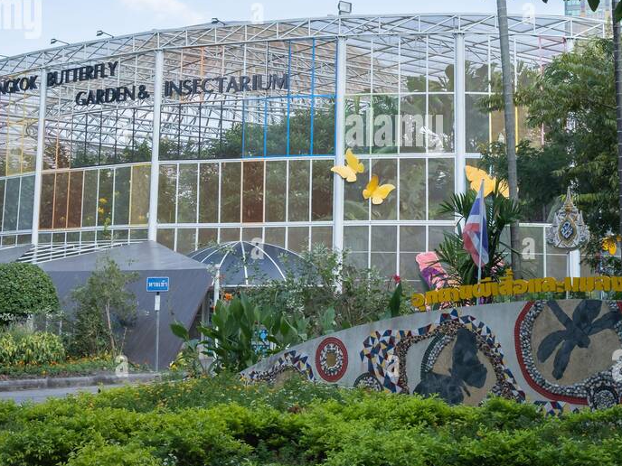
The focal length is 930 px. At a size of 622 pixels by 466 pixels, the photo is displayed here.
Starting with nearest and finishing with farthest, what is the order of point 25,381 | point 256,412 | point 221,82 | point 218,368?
point 256,412, point 218,368, point 25,381, point 221,82

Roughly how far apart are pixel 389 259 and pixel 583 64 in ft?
36.9

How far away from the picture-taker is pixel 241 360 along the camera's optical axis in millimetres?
14205

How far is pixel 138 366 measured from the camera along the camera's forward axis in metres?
25.2

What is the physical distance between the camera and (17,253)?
35.5 m

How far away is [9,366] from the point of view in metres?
22.1

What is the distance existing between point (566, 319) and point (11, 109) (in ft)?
113

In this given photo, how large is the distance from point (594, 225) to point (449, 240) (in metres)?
9.19

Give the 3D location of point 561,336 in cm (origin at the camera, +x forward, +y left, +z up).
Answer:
(1028, -281, -116)

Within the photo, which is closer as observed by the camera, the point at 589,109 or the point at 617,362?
the point at 617,362

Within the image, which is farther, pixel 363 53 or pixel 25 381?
pixel 363 53

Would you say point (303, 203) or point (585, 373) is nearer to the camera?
point (585, 373)

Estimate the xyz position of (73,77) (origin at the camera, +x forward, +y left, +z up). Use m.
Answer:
(37.49, 9.38, 6.22)

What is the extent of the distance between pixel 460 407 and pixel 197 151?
86.7ft

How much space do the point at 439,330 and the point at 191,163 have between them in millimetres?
24183

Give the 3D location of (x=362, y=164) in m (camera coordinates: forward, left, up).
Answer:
(31.51, -1.75, 2.33)

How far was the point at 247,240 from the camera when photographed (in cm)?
3291

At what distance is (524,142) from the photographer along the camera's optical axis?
26023 mm

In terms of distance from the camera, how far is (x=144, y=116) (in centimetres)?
3660

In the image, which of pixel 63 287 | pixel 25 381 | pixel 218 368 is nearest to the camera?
pixel 218 368

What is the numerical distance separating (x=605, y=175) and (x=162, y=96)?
1893cm

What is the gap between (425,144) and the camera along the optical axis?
31365 mm

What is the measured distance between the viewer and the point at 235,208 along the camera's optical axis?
33573mm
